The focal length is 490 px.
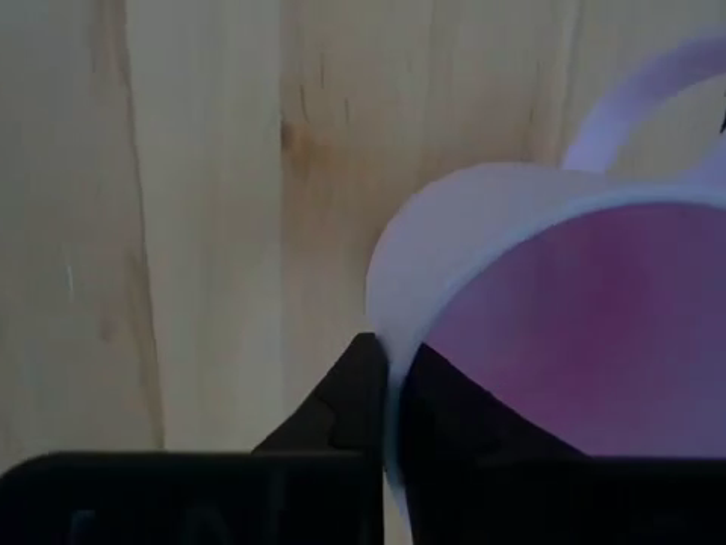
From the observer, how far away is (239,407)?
0.187 metres

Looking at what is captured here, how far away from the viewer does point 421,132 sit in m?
0.170

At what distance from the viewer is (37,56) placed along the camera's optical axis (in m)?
0.146

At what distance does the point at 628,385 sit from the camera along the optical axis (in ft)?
0.423

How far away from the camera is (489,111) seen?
0.172m

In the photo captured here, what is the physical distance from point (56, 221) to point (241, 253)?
0.204 feet

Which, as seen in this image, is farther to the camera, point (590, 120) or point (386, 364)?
point (590, 120)

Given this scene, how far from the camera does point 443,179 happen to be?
0.172 metres

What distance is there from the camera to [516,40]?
16.7cm

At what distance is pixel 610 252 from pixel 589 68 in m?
0.076

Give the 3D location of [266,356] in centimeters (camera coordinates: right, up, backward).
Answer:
(-3.6, -3.2, -18.3)

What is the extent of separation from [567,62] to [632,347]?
0.100 m

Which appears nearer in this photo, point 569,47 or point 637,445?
point 637,445

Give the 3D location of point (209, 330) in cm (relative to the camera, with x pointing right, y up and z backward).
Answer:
(-5.7, -2.1, -17.7)

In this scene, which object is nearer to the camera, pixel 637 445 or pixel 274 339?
pixel 637 445

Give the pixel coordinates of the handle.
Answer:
(670, 91)

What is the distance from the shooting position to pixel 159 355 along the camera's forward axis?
177mm

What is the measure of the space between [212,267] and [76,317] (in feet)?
0.171
